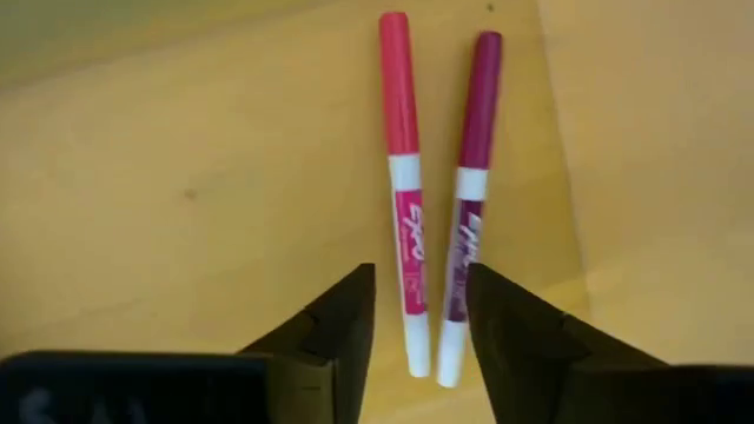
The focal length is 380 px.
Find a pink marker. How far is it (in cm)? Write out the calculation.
Location: (402, 133)
Edge pixels: (392, 196), (421, 193)
Apparent size = sqrt((421 - 392)**2 + (196 - 193)**2) = 29 px
True size ~ 1.1 cm
Depth = focal length * true size / apparent size = 380 * 1.1 / 29 = 14.4 cm
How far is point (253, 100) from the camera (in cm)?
14.1
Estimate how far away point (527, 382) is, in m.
0.069
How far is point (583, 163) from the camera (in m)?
0.162
